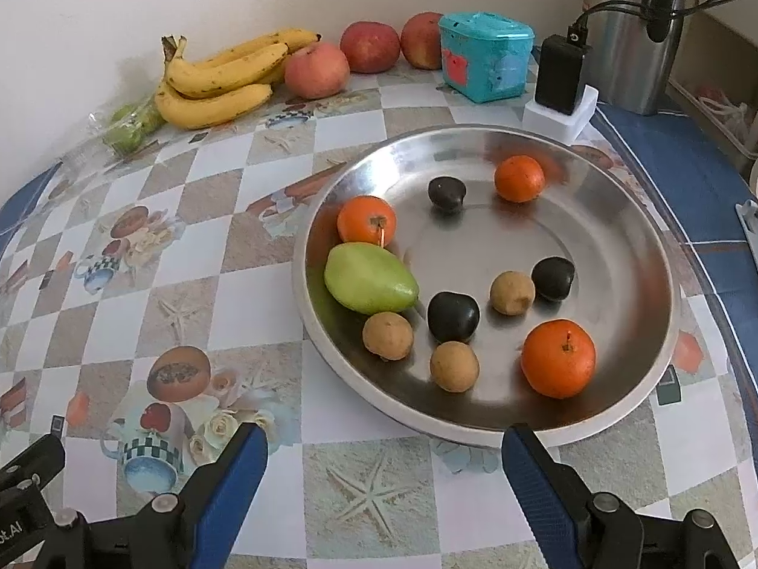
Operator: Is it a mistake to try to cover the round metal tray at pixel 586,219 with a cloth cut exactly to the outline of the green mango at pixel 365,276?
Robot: yes
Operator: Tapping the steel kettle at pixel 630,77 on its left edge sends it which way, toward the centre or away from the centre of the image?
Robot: away from the centre
